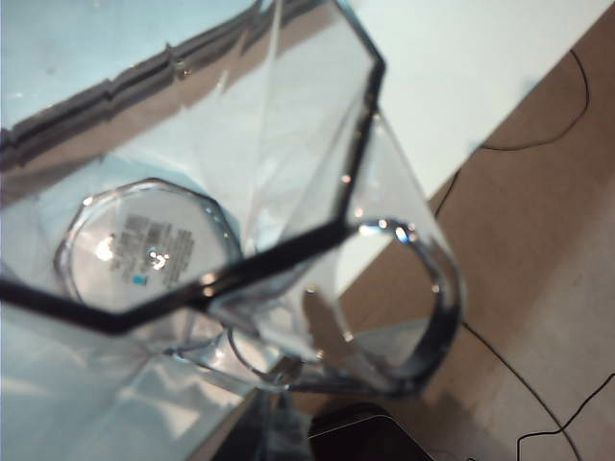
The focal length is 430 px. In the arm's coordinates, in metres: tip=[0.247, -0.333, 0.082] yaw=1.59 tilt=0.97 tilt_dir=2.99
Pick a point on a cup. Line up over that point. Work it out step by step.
Cup: pixel (289, 145)
Where the gripper would land: (244, 416)
Error right in the picture ~ 0.009 m
Error up in the picture ~ 0.105 m
Picture right, in the arm's axes = (cos(yaw), sin(yaw)) = (cos(1.59), sin(1.59)) = (-0.019, 1.000)
Picture up, in the arm's axes = (-sin(yaw), cos(yaw)) = (-1.000, -0.019)
Move = error right * picture right + error up * picture up = 0.009 * (-0.019, 1.000) + 0.105 * (-1.000, -0.019) = (-0.105, 0.007) m
Target = tip + move = (0.247, -0.333) + (-0.105, 0.007) = (0.142, -0.326) m
Length of the move = sqrt((-0.105)**2 + 0.007**2) = 0.105 m
Already lined up (within 0.02 m)? 0.105 >= 0.02, so no
